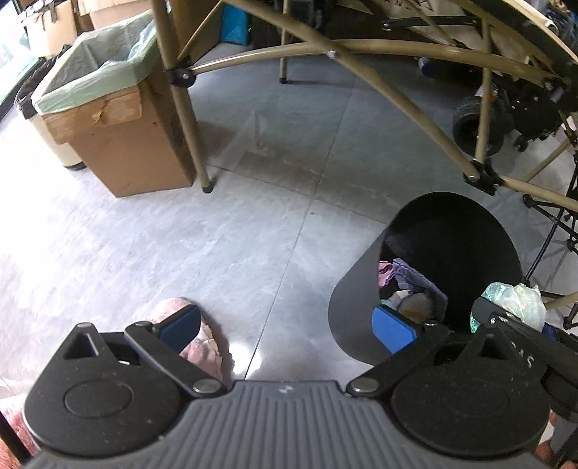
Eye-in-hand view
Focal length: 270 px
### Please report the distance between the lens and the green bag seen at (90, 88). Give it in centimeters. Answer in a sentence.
The green bag seen at (90, 88) sits about 25.4 cm away.

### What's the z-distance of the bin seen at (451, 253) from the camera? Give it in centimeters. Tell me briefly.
36.2 cm or so.

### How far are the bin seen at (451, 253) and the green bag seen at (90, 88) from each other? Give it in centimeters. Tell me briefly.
Roughly 58.7 cm in a straight line.

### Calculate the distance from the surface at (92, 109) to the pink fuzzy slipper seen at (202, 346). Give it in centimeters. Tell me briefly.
About 40.1 cm apart.

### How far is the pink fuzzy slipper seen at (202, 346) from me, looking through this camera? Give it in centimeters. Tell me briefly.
Somewhere near 37.8 cm.

